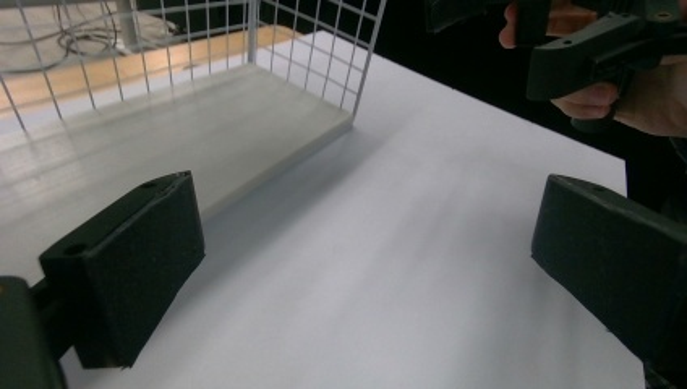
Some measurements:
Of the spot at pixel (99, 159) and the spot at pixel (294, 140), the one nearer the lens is the spot at pixel (99, 159).
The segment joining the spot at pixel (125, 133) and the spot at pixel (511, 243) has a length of 13.3 inches.
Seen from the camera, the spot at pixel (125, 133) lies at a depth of 11.1 inches.
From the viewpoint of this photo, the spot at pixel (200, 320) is 7.9 inches away.
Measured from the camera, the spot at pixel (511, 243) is 12.1 inches away.
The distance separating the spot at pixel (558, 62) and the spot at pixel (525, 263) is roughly 8.1 inches.
